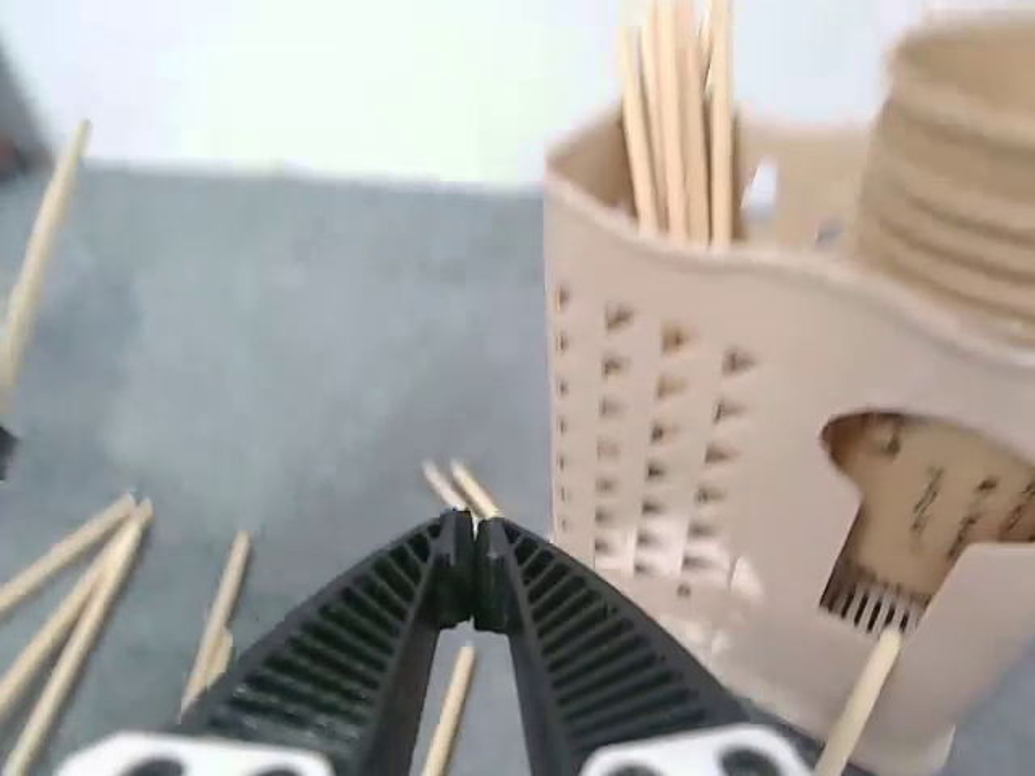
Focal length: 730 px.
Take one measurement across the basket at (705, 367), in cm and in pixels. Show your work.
True size ≈ 18.3 cm
Edges: (789, 128), (789, 721)
Size in the image = 721 - 128 = 593 px
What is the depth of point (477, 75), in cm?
45.0
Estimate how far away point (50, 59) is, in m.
0.514
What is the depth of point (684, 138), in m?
0.192
